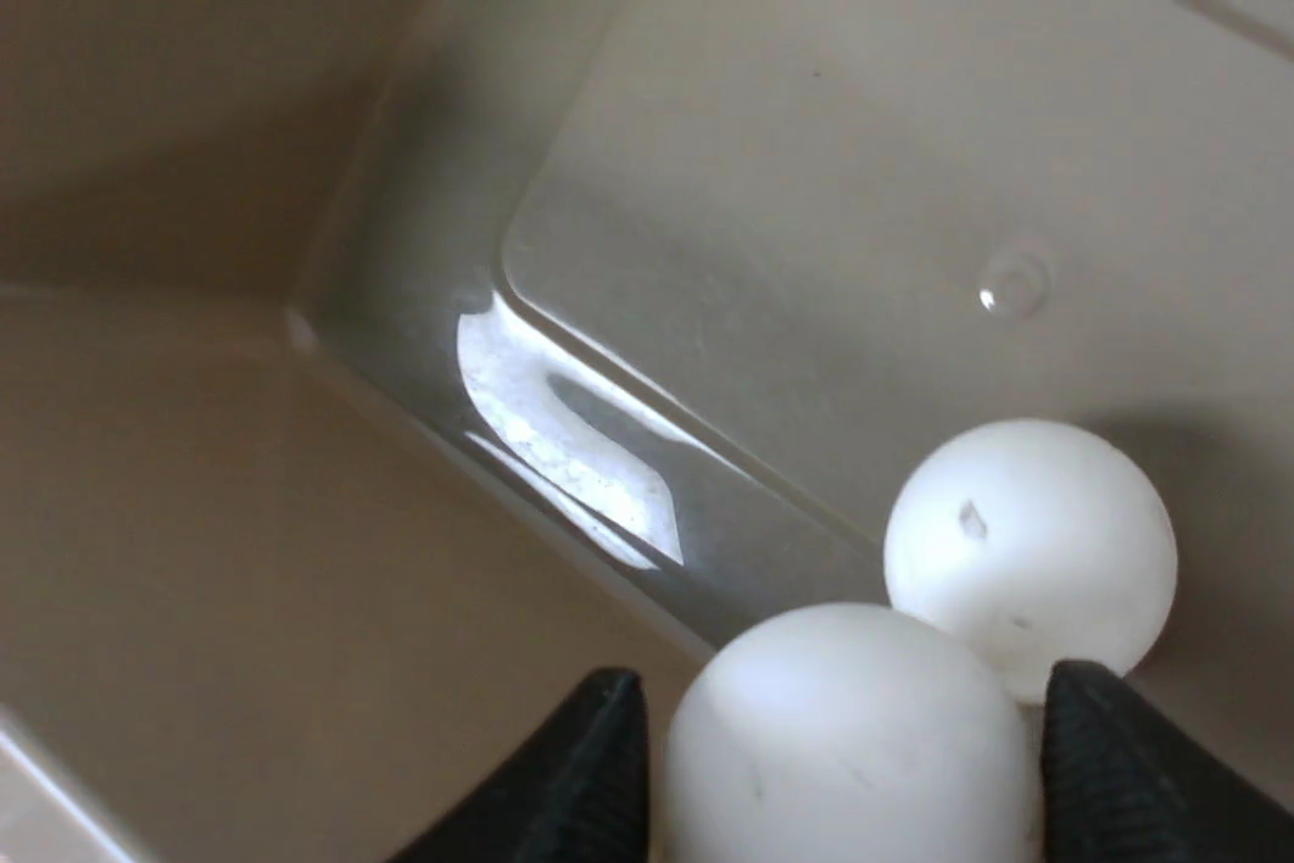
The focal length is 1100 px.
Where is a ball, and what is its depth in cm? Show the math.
Location: (847, 741)
Opposite edges: (668, 740), (1026, 740)
Apparent size = 1026 − 668 = 358 px
Actual size ≈ 3.5 cm
Distance = focal length × actual size ÷ apparent size = 1100 × 3.5 ÷ 358 = 10.8 cm
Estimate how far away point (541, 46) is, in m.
0.20
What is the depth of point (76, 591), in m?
0.14
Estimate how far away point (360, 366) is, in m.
0.21
